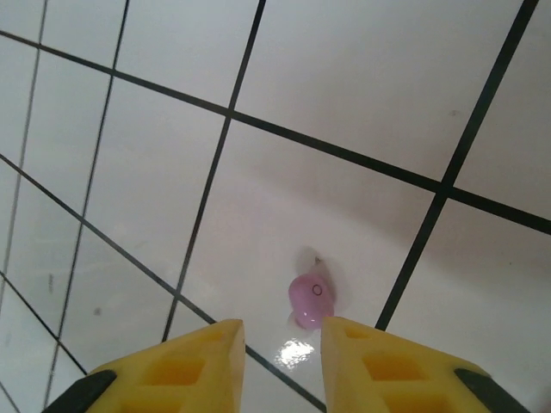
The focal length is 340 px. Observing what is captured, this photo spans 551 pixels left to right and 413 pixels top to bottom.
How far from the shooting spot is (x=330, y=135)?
0.443 feet

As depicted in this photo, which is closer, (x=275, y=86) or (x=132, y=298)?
(x=275, y=86)

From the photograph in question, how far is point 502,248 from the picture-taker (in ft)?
0.348

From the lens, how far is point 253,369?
6.25 inches

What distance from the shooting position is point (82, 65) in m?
0.226

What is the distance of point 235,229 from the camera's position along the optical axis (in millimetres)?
161

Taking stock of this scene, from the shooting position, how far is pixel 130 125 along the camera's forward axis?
0.659 ft

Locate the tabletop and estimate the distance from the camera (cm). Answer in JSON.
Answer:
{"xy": [362, 112], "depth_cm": 12.8}

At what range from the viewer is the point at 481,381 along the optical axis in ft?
0.191

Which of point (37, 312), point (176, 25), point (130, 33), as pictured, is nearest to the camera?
point (176, 25)

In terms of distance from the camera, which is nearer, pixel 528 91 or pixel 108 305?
pixel 528 91

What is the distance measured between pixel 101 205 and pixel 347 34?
17.9 centimetres

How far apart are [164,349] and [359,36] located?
12.3cm

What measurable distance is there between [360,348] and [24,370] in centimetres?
33.3

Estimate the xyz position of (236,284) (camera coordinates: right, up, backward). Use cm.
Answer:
(-1.9, -3.5, -16.3)

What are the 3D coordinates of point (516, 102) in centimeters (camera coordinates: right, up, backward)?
(7.4, 3.3, -10.3)

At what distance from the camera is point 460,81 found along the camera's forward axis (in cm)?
11.1

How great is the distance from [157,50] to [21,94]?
0.165m
